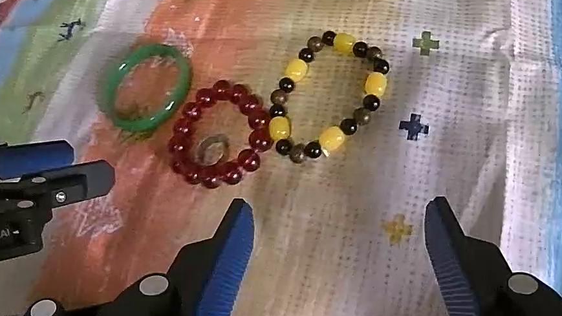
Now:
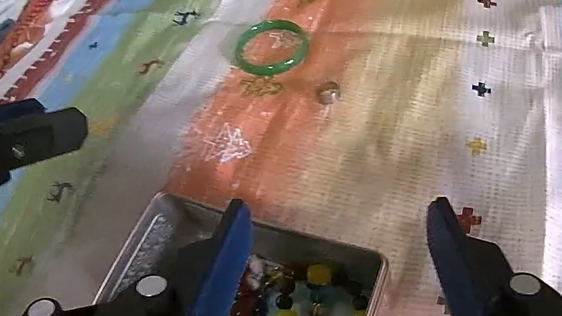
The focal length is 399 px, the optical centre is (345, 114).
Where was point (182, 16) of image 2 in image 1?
[68, 27]
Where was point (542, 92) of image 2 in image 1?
[506, 129]
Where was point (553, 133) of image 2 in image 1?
[517, 199]
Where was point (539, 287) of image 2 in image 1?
on the gripper
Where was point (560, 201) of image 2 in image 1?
hidden
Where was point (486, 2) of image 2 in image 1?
out of view
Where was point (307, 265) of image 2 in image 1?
out of view
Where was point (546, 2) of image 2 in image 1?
out of view
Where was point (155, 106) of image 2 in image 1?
hidden
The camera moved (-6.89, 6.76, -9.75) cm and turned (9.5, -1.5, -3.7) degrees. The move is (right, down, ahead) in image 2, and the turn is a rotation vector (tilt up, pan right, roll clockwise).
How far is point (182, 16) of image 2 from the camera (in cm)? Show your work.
Match in image 1: (68, 27)
Lens distortion: too large to triangulate
Estimated depth: about 43.7 cm
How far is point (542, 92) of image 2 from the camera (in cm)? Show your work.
Match in image 1: (506, 129)
Lens distortion: too large to triangulate
Estimated depth: about 30.0 cm
